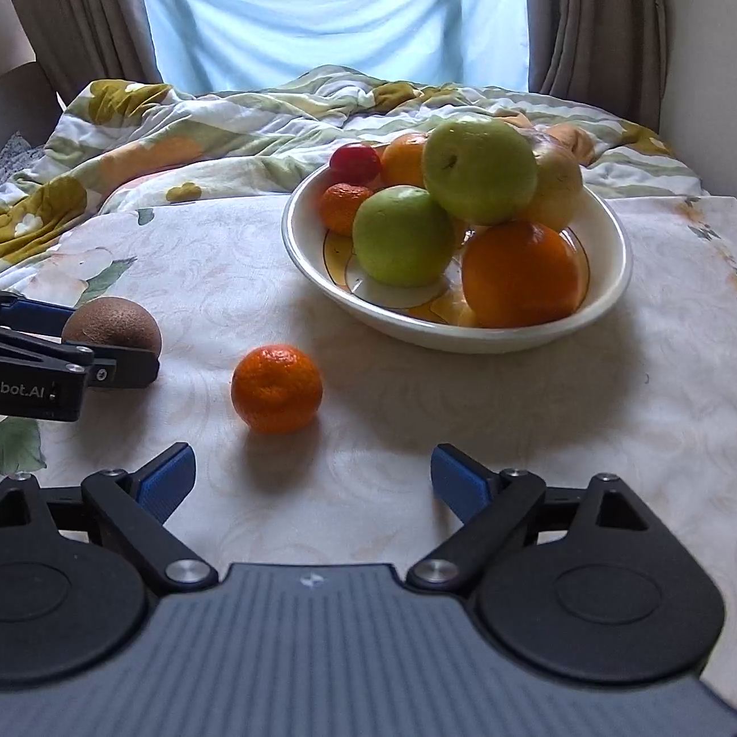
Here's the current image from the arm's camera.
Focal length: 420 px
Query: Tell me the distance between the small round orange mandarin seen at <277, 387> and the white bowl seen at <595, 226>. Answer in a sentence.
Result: A string stretched from the small round orange mandarin seen at <277, 387> to the white bowl seen at <595, 226> would measure 8.1 in.
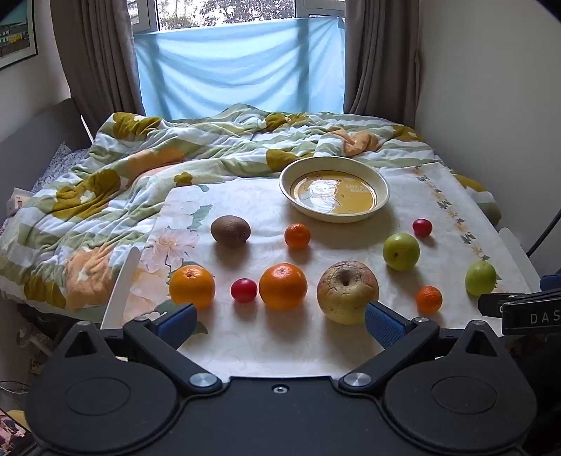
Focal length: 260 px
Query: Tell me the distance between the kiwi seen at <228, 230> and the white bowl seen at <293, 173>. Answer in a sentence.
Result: A string stretched from the kiwi seen at <228, 230> to the white bowl seen at <293, 173> would measure 7.9 in.
